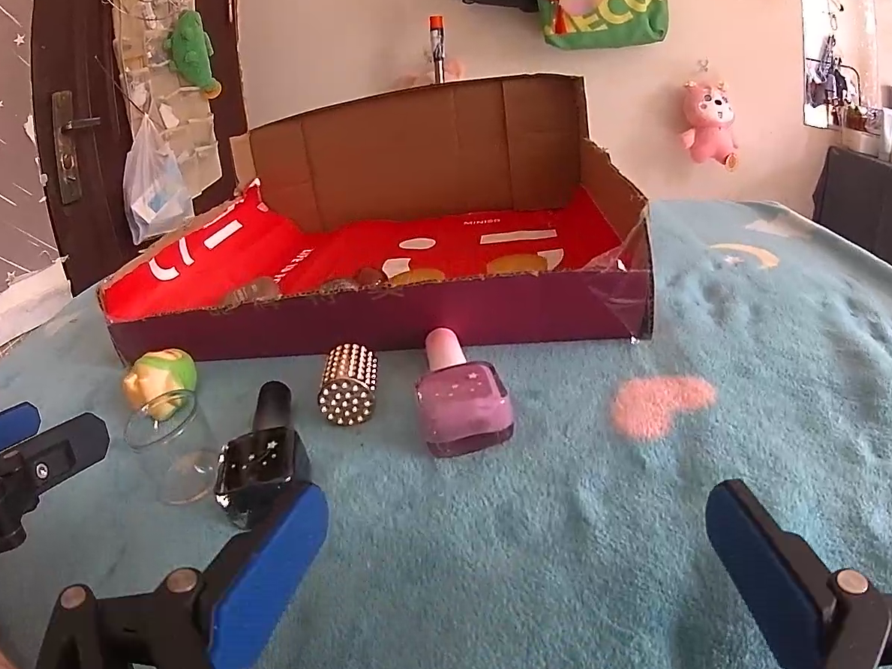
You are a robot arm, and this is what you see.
Q1. If a printed copy of the photo were rotated by 180 degrees twice, where would the yellow-green toy be, left or right?
A1. Left

Q2. After rotating the frame by 180°, which direction from the studded cylinder at pixel (x=347, y=385), right or left, would you look to find the yellow-green toy?
A2. Right

Q3. Someone sharing the camera's viewpoint is told to glance toward the black nail polish bottle at pixel (x=263, y=462). With 12 o'clock straight ahead, should they glance nearer 3 o'clock or 9 o'clock?
A3. 9 o'clock

Q4. Which direction should a lid resting on the black nail polish bottle at pixel (x=263, y=462) be shifted in the image to cover the purple nail polish bottle at pixel (x=466, y=406) instead, right or left?
A4. Right

